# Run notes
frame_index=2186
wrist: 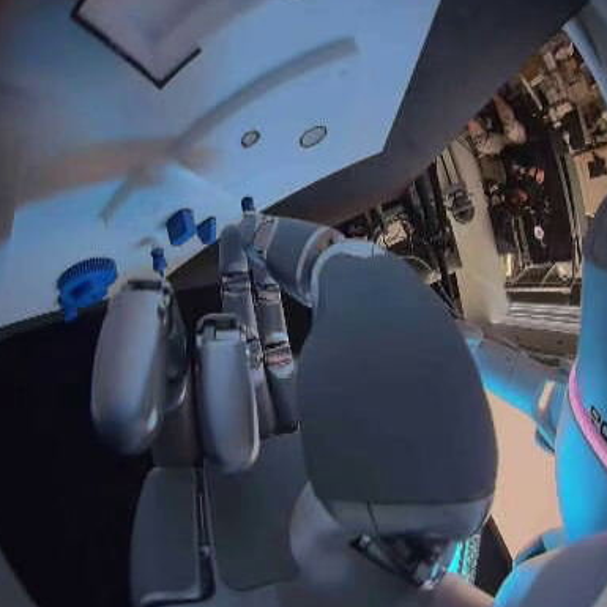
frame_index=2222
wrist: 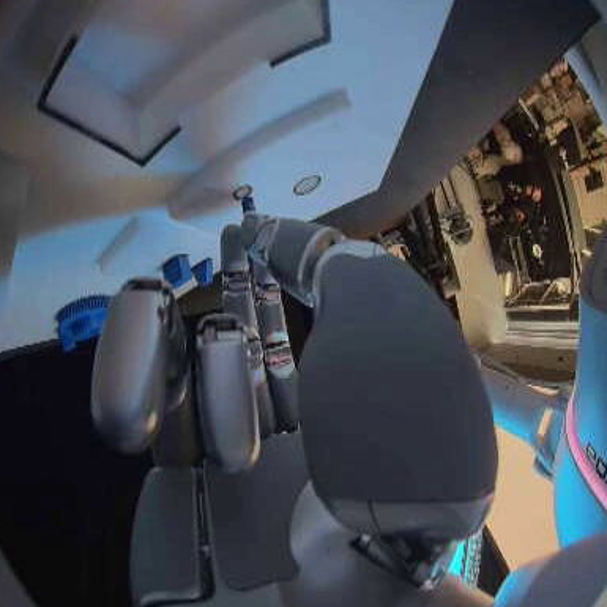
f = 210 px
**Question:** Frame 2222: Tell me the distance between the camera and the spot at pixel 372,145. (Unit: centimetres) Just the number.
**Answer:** 14.1

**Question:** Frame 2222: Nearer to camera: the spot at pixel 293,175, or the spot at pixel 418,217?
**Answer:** spot at pixel 293,175

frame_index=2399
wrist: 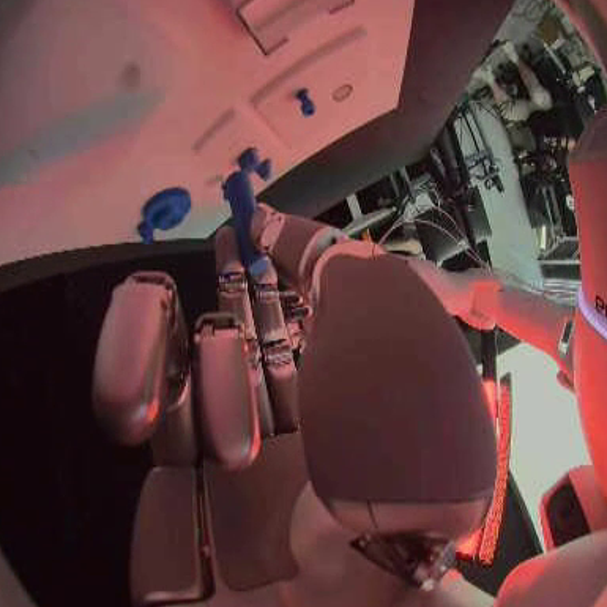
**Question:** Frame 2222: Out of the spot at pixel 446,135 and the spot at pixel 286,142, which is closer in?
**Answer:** spot at pixel 286,142

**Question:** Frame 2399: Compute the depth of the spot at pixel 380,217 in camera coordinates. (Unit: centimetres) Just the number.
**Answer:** 163.3

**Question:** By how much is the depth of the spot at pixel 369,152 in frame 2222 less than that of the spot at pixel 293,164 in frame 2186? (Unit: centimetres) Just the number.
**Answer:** 3.0

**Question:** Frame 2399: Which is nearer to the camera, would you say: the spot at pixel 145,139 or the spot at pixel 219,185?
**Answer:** spot at pixel 145,139

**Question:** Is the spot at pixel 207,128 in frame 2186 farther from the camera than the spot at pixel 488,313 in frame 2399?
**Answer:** no

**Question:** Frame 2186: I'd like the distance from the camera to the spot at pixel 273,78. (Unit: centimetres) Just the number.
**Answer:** 8.2

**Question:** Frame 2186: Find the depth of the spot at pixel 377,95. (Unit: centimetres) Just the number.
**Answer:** 12.4

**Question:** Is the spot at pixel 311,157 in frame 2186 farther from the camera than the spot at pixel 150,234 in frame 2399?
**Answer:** no

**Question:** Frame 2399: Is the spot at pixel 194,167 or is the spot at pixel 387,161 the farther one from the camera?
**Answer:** spot at pixel 387,161

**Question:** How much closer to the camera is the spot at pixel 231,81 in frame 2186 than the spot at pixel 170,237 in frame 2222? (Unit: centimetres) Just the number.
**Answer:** 5.8

